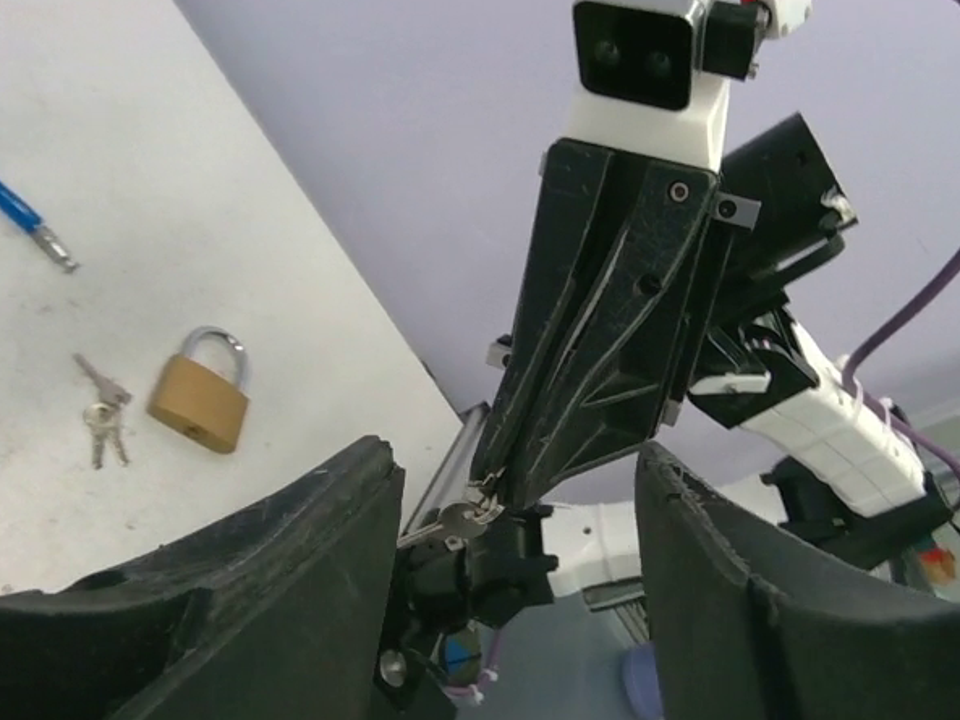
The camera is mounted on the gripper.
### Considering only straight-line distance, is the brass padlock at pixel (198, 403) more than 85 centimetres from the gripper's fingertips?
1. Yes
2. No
2.

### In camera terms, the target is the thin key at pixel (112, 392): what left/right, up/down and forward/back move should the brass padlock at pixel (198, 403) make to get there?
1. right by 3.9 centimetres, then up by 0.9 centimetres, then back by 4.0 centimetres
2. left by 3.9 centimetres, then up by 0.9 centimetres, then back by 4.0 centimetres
2.

